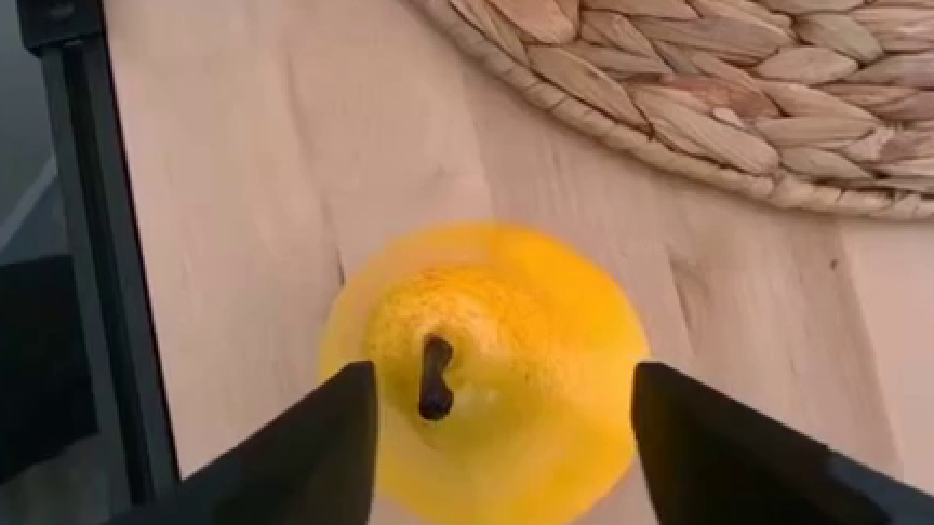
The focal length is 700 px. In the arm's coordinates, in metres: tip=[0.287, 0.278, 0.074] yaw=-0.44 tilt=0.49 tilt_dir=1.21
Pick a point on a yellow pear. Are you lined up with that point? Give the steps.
Yellow pear: pixel (485, 316)
Spot straight below the gripper: (517, 384)
Offset right in the image ≈ -0.005 m
Offset up in the image ≈ 0.010 m
Image right, in the arm's axes = (cos(yaw), sin(yaw)) = (cos(-0.44), sin(-0.44)) = (0.905, -0.426)
Image up, in the arm's axes = (-sin(yaw), cos(yaw)) = (0.426, 0.905)
Move = offset right · image right + offset up · image up = -0.005 · (0.905, -0.426) + 0.010 · (0.426, 0.905) = (0.000, 0.011) m
New position = tip + move = (0.287, 0.278) + (0.000, 0.011) = (0.287, 0.289) m
Distance to move = √(0.000² + 0.011²) = 0.011 m
Lined up (within 0.02 m)? 0.011 < 0.02, so yes
